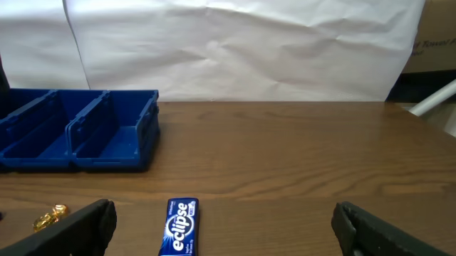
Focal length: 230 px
The gripper-frame move from the fingertips to the blue pack at column 181, row 226 is 5cm to the left, 14cm down and 10cm forward.
To bring the fingertips to the gold candy at column 60, row 210, the gripper must move 21cm to the left, 15cm down and 13cm forward.
Measured at the fingertips, my distance to the blue tray at column 87, row 128 is 35cm.
